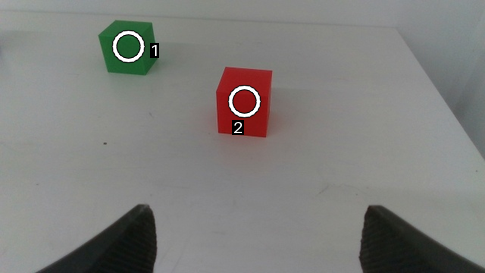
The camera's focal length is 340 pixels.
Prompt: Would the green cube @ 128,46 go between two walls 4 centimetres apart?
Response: no

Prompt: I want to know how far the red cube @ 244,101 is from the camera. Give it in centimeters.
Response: 32.9

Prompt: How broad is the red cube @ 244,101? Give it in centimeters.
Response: 5.1

